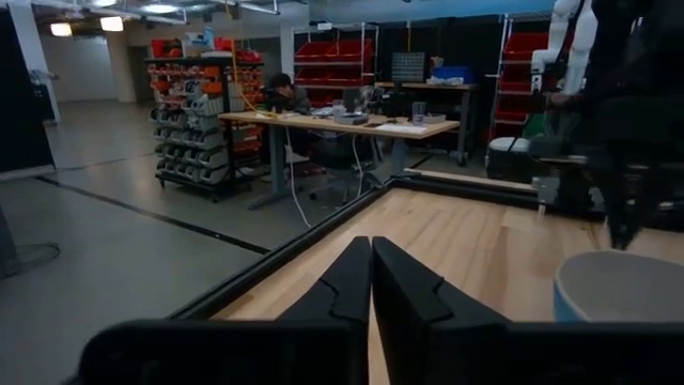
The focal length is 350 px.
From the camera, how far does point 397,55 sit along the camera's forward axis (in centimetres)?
452.6

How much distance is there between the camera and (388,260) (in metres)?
0.086

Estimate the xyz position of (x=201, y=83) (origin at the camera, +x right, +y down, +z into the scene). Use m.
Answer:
(-1.274, -0.998, 3.067)

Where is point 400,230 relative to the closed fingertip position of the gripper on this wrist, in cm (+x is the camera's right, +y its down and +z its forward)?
(8.6, 4.0, 49.0)

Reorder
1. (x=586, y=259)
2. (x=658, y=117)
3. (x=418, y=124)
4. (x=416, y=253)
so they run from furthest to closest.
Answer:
(x=418, y=124), (x=416, y=253), (x=586, y=259), (x=658, y=117)

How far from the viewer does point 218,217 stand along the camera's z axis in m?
2.831

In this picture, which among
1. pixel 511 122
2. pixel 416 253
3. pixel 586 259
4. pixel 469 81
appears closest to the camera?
pixel 586 259

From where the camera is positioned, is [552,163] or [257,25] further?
[257,25]

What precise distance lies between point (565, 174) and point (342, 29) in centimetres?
488.4

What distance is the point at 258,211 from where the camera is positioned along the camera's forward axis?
2.948 meters

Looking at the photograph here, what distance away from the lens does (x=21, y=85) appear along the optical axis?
9.228ft

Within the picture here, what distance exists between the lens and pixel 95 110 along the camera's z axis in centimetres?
528.6

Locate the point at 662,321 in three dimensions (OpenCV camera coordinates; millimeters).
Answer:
(316, 124, 341)

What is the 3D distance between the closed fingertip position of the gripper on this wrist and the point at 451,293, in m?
0.043

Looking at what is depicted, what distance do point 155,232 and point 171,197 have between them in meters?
0.793

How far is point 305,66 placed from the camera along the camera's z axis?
5114 mm

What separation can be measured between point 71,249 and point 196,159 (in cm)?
122.6

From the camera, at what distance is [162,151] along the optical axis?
3.458 meters

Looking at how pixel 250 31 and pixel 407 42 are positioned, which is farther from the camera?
pixel 250 31

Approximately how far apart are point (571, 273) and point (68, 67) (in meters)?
6.556

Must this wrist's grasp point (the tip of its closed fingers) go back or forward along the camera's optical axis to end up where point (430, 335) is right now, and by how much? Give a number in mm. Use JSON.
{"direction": "back", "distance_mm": 53}

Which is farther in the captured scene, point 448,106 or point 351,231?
point 448,106

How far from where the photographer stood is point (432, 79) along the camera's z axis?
4310mm

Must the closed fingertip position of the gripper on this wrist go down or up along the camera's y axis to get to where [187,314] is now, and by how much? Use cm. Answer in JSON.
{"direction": "down", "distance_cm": 10.3}

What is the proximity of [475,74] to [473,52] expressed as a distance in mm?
255

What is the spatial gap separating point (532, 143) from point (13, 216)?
12.556 ft

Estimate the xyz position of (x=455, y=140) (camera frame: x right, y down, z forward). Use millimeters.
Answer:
(1442, -718, 4479)
